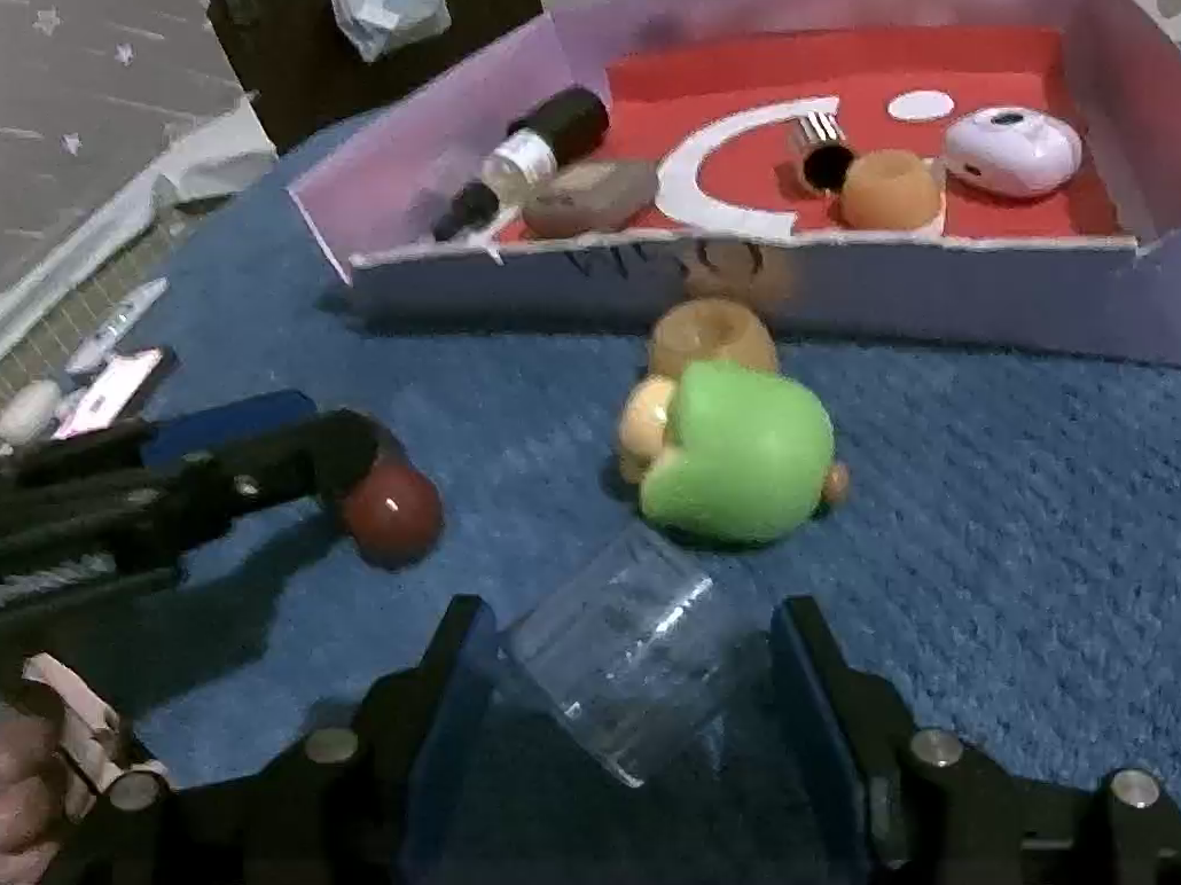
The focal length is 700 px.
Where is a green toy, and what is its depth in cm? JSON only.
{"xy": [727, 449], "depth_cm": 14.0}
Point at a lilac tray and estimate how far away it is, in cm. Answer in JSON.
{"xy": [1141, 295], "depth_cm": 13.7}
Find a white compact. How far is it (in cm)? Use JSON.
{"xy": [1001, 149], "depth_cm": 20.4}
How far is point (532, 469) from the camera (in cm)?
19.5
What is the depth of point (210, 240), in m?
0.50
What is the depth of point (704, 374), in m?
0.15
